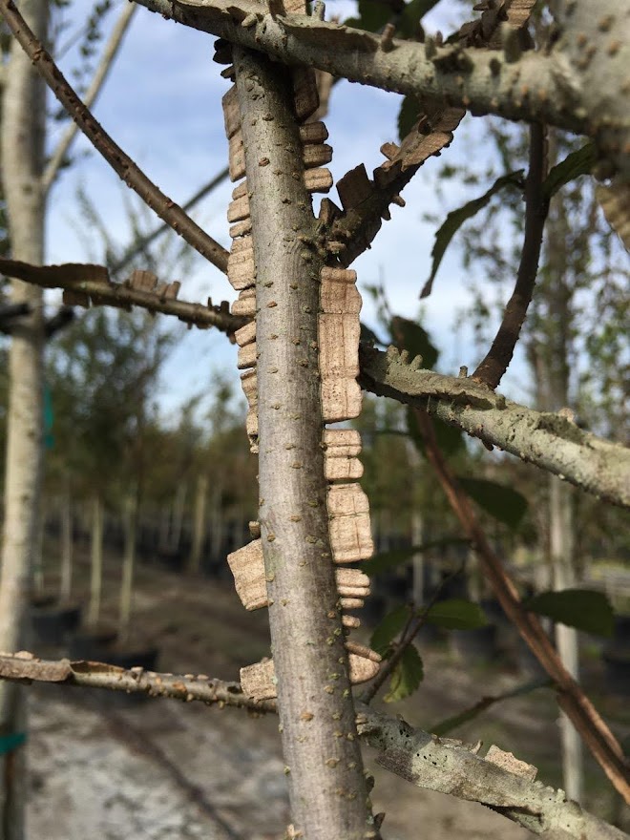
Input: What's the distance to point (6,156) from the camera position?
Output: 1.91 m
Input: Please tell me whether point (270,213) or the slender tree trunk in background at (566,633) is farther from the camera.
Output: the slender tree trunk in background at (566,633)
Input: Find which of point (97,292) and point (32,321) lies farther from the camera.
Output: point (32,321)
